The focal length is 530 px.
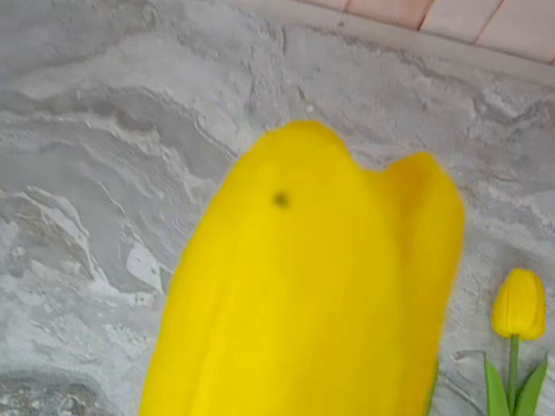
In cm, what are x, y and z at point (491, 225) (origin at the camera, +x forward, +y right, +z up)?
(40.9, 16.1, -1.4)

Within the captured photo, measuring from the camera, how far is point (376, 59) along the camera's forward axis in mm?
447

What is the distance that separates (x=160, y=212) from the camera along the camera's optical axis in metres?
0.388

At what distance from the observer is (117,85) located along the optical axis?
0.418 meters

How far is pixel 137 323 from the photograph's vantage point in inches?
14.18

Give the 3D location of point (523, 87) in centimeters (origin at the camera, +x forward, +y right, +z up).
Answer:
(45.2, 20.0, 9.1)

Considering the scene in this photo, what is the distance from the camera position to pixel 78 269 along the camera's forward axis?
1.208 ft

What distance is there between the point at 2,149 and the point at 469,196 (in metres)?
0.355

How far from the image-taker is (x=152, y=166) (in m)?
0.399

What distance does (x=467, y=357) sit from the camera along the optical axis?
37.4 centimetres

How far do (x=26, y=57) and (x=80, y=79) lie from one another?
0.150 ft

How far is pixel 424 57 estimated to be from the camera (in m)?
0.453

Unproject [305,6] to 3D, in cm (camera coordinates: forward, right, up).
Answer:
(46.5, 2.2, 15.8)

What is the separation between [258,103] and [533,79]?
23.1 centimetres

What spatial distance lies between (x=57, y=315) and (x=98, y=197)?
0.278 ft

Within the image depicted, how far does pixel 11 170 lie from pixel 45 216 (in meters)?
0.043

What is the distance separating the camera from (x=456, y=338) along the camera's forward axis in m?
0.378

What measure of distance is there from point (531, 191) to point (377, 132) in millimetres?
127
